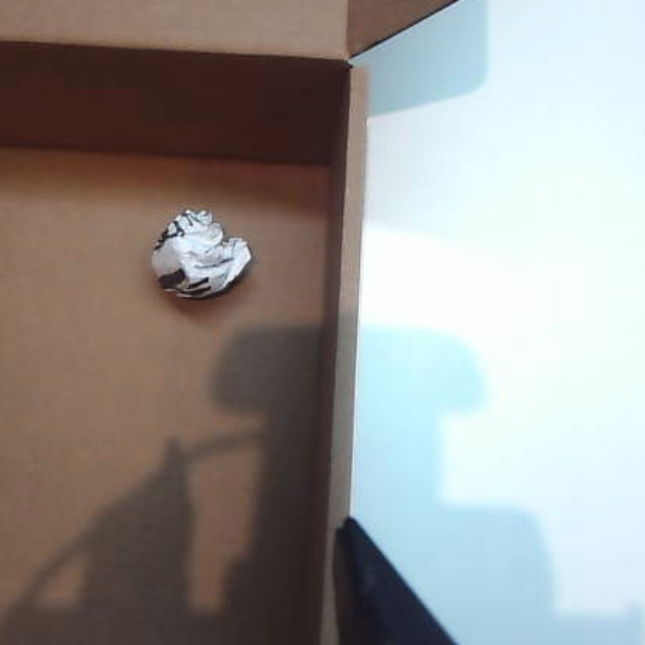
1.3 cm of clearance, enough for the whitish paper ball at (194, 265)?
[a] Yes [b] No
b
How far into the scene is the whitish paper ball at (194, 265), counting from the camera?
[a] 44 cm [b] 86 cm [c] 23 cm
c
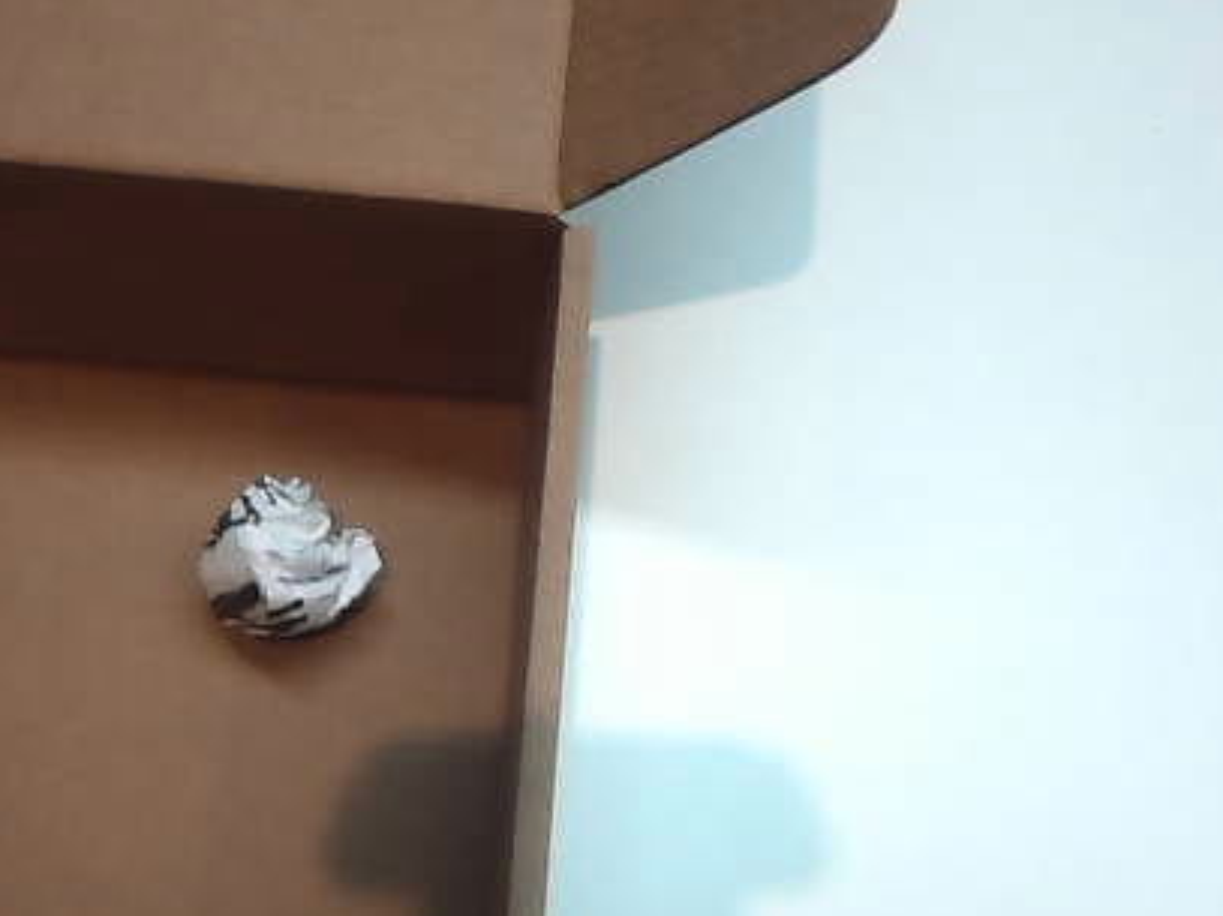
How far into the scene is the whitish paper ball at (283, 572), counting from the camera?
[a] 12 cm [b] 6 cm [c] 3 cm [d] 24 cm
d
